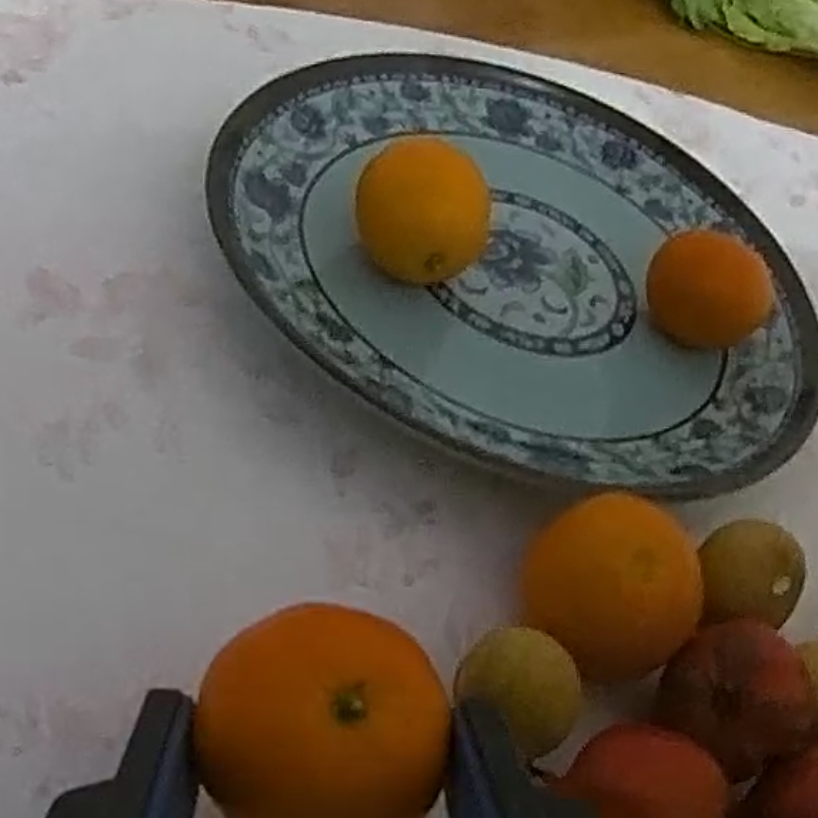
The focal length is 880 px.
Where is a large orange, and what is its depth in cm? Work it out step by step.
Location: (321, 718)
Edge pixels: (194, 716), (447, 747)
Apparent size = sqrt((447 - 194)^2 + (747 - 716)^2) = 255 px
Physical size ≈ 3.3 cm
Distance = focal length * physical size / apparent size = 880 * 3.3 / 255 = 11.4 cm
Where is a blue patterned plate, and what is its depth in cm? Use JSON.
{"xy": [528, 364], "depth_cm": 20.7}
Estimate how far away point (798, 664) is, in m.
0.143
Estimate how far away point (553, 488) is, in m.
0.173
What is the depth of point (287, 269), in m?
0.205
